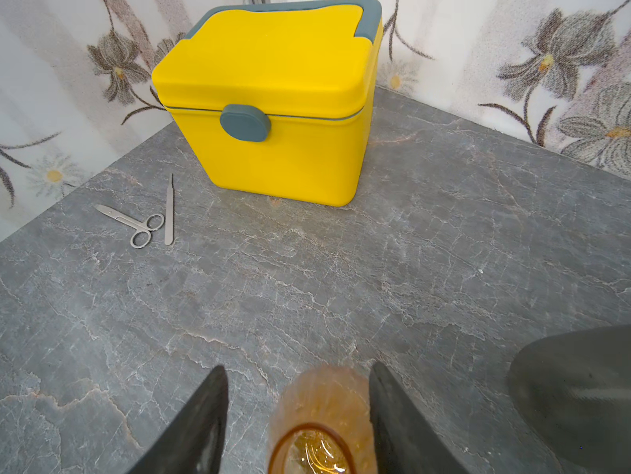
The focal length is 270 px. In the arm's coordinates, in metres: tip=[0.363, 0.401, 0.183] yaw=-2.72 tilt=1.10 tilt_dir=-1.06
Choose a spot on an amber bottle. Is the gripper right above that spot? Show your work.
Amber bottle: at (318, 410)
Going straight down, the gripper lands at: (324, 416)
Offset right in the picture ≈ -0.006 m
Offset up in the picture ≈ 0.005 m
Picture right, in the arm's axes = (cos(yaw), sin(yaw)) = (cos(-2.72), sin(-2.72)) = (-0.912, -0.409)
Picture up, in the arm's axes = (-sin(yaw), cos(yaw)) = (0.409, -0.912)
Move = offset right × picture right + offset up × picture up = -0.006 × (-0.912, -0.409) + 0.005 × (0.409, -0.912) = (0.008, -0.002) m
Target = tip + move = (0.363, 0.401) + (0.008, -0.002) = (0.371, 0.399) m
Length of the move = √(0.008² + (-0.002)²) = 0.008 m
Lined up (within 0.02 m)? 0.008 < 0.02, so yes
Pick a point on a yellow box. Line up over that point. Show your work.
Yellow box: at (277, 123)
Going straight down, the gripper lands at: (324, 416)
Offset right in the picture ≈ -0.024 m
Offset up in the picture ≈ 0.208 m
Picture right, in the arm's axes = (cos(yaw), sin(yaw)) = (cos(-2.72), sin(-2.72)) = (-0.912, -0.409)
Picture up, in the arm's axes = (-sin(yaw), cos(yaw)) = (0.409, -0.912)
Move = offset right × picture right + offset up × picture up = -0.024 × (-0.912, -0.409) + 0.208 × (0.409, -0.912) = (0.107, -0.180) m
Target = tip + move = (0.363, 0.401) + (0.107, -0.180) = (0.470, 0.221) m
Length of the move = √(0.107² + (-0.180)²) = 0.209 m
Lined up before the move (within 0.02 m)? 0.209 ≥ 0.02, so no
